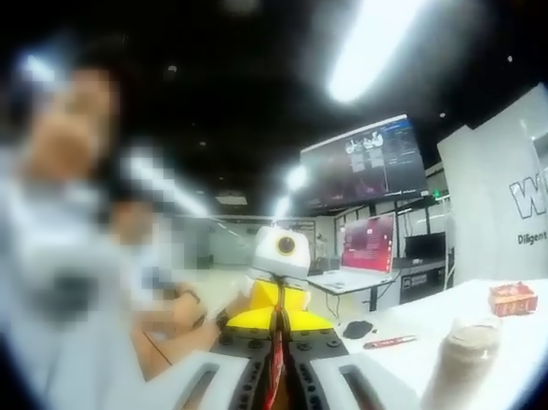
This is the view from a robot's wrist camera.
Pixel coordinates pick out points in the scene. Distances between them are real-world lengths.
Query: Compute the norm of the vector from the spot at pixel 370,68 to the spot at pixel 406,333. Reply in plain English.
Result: I'd say 1.87 metres.
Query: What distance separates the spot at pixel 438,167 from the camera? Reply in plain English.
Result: Estimated at 2.65 metres.
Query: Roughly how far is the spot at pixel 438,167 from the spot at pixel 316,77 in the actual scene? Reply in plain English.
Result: My estimate is 2.94 metres.
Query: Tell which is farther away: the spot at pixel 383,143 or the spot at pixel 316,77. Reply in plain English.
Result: The spot at pixel 316,77 lies farther out.
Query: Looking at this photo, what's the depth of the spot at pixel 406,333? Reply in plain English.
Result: 0.33 metres from the camera.
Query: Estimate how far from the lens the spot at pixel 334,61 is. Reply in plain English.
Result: Roughly 1.46 metres from the viewpoint.
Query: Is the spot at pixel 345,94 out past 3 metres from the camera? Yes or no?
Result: no
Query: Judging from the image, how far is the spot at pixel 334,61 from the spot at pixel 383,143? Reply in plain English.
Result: Close to 1.46 metres.
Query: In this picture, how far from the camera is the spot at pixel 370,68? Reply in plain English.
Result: Around 1.22 metres.
